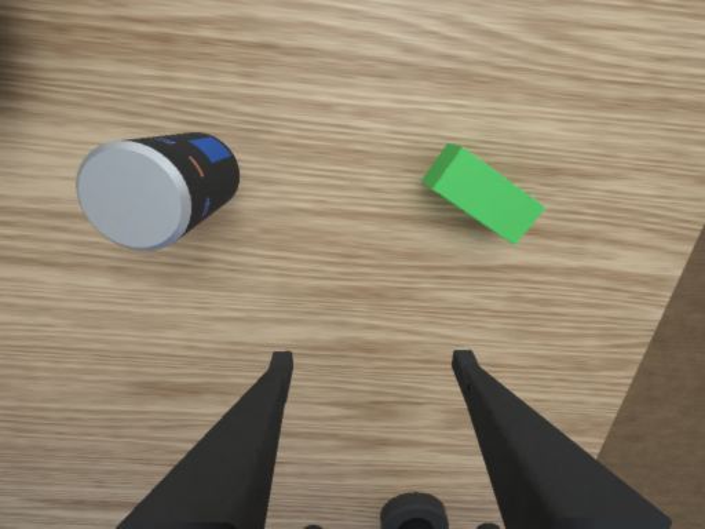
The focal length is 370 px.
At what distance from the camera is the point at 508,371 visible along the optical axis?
41.9cm

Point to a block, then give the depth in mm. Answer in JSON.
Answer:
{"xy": [482, 193], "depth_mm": 297}

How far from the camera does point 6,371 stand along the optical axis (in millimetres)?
403

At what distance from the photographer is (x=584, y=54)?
302 mm

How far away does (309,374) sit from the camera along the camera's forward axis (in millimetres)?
414

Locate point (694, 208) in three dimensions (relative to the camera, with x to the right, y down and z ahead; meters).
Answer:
(0.326, -0.053, 0.353)

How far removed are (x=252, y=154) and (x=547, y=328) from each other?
1.144ft

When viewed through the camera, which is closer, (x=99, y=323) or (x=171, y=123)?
(x=171, y=123)

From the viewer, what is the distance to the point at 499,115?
317mm

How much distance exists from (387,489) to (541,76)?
49.9 centimetres

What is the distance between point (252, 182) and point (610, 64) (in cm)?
31.8

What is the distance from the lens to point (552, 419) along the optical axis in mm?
448

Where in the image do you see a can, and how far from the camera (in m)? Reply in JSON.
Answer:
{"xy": [154, 188], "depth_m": 0.214}

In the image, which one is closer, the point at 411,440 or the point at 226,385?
the point at 226,385

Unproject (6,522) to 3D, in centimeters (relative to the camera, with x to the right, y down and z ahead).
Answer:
(-46.2, 34.4, 49.3)

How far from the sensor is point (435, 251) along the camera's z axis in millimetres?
363

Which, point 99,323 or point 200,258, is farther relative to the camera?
point 99,323

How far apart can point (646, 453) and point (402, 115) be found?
1.908m

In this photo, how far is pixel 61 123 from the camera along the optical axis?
0.312 m
